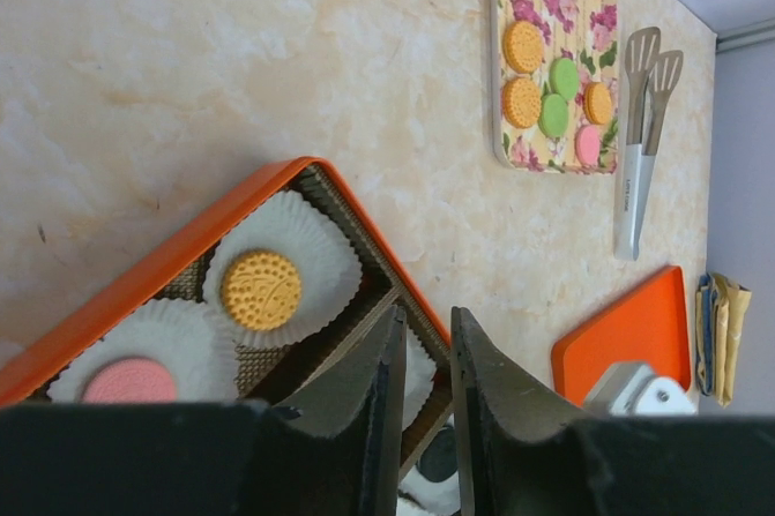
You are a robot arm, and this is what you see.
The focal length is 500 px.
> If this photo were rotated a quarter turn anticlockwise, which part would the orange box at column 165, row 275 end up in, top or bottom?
Bottom.
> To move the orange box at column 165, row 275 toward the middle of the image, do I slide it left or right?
Right.
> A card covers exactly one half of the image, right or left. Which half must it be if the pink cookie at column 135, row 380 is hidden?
Left.
